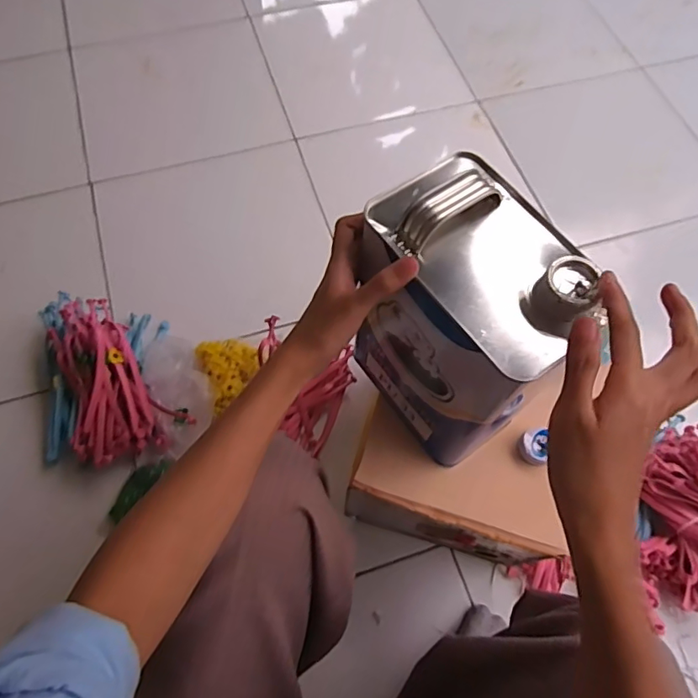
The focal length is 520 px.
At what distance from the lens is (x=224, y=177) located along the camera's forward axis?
100.0 centimetres

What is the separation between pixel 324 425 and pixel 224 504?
443mm

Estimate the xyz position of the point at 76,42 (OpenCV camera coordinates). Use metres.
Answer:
(-0.574, -0.647, 1.101)

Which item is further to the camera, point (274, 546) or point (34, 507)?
point (34, 507)

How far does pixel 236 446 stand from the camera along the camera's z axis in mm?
349

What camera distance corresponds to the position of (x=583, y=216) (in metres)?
0.97

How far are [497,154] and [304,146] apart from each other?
37.4 cm

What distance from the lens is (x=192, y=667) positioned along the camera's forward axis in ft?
1.18

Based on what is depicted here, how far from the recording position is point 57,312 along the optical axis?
0.74m

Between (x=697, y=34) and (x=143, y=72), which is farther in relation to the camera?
(x=697, y=34)

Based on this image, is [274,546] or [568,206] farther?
[568,206]

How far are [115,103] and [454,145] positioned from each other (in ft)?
2.19

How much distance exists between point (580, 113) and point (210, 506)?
1.03m

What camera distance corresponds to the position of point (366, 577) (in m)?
0.69

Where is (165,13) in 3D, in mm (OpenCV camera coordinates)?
(-449, -820, 1276)

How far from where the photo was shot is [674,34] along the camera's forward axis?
1231 mm

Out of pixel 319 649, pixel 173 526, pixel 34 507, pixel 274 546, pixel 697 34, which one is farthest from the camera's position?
pixel 697 34

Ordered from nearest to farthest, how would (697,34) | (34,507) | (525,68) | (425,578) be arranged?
(425,578) → (34,507) → (525,68) → (697,34)

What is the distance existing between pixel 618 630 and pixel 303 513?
0.21 m

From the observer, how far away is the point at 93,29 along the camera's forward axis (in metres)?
1.14

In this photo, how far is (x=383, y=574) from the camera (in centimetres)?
69.7

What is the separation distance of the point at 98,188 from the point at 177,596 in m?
0.85

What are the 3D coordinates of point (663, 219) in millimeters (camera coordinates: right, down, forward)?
(573, -237, 950)
